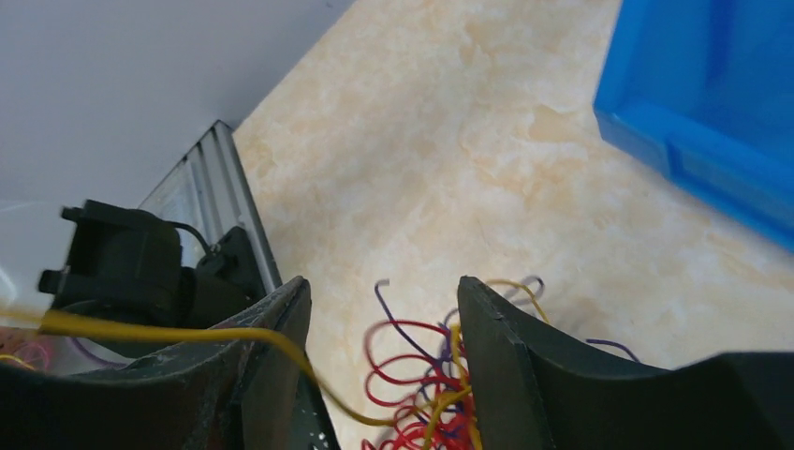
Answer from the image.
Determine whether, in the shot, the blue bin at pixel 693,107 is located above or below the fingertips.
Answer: above
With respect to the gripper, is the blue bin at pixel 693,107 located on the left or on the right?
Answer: right
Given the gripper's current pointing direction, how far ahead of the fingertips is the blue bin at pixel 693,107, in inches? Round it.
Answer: 4 in
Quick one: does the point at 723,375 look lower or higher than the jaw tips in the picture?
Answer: lower
